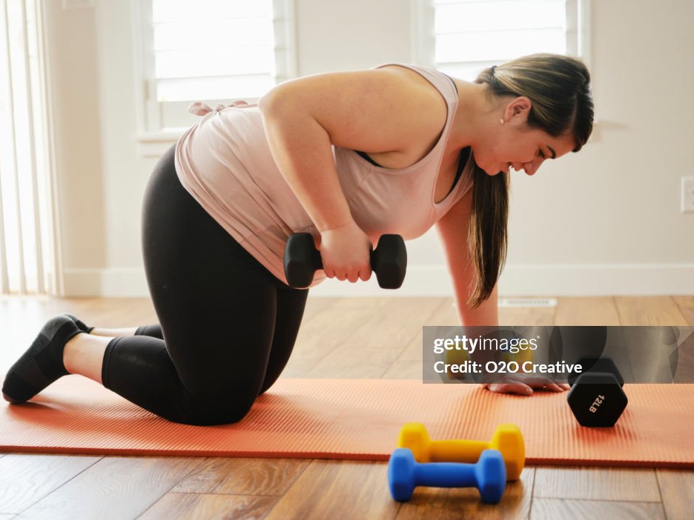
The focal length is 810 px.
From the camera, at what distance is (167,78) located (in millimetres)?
3361

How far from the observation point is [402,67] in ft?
4.35

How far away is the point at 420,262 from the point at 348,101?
2055 millimetres

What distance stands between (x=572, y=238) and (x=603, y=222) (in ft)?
0.42

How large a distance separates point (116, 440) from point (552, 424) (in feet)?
2.45

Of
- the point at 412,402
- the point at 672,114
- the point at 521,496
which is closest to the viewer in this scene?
the point at 521,496

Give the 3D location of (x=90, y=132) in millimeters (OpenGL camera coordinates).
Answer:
(-1102, 548, -3482)

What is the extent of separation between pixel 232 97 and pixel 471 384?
78.6 inches

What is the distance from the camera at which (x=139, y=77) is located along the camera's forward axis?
3.37 m

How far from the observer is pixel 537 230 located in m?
3.15

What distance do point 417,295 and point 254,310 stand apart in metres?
1.85

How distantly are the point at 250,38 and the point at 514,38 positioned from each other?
1.04m

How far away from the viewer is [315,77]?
1263 millimetres

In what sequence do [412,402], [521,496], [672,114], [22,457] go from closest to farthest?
[521,496] < [22,457] < [412,402] < [672,114]

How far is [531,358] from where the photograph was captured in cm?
167

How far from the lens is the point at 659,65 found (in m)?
3.00

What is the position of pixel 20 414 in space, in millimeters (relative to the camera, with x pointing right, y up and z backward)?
(-635, -300, -1578)

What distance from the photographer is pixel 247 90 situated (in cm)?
328

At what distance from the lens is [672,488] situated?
1114 mm

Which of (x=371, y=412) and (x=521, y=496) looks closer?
(x=521, y=496)

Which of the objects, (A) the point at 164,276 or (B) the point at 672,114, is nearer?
(A) the point at 164,276

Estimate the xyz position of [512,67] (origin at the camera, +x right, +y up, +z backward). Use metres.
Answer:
(0.27, 0.32, -1.33)

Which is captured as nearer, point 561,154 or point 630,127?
point 561,154
